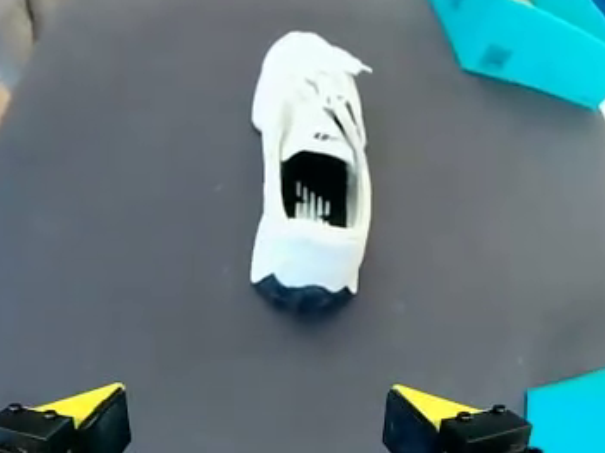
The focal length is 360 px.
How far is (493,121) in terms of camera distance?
0.42 metres

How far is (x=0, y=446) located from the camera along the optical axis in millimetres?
50

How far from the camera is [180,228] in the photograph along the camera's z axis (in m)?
0.33

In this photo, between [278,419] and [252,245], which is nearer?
[278,419]

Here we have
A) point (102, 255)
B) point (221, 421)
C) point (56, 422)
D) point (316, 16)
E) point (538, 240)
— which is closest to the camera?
point (56, 422)

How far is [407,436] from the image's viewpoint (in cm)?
8.5

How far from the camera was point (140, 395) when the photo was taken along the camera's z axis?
268 mm

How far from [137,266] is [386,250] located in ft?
0.77

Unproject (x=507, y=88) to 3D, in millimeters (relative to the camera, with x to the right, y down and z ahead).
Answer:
(305, -206, 446)

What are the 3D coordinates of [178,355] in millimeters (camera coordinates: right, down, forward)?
(-106, 111, 285)

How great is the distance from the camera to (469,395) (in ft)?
0.96

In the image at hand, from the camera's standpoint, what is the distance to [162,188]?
13.42 inches

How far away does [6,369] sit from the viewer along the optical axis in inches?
10.01

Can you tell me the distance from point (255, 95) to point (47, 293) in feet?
0.98

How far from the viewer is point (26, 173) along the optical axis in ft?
1.10

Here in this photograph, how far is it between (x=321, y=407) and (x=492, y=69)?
480mm

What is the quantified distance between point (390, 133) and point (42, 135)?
0.42 meters

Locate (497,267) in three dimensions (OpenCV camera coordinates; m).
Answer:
(0.207, 0.039, 0.343)

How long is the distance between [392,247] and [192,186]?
0.661 ft

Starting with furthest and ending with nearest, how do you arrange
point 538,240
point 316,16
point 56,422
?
point 316,16 > point 538,240 > point 56,422

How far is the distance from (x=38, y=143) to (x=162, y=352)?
0.30 m

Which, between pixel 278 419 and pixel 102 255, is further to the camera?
pixel 102 255

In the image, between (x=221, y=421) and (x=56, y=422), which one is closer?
(x=56, y=422)
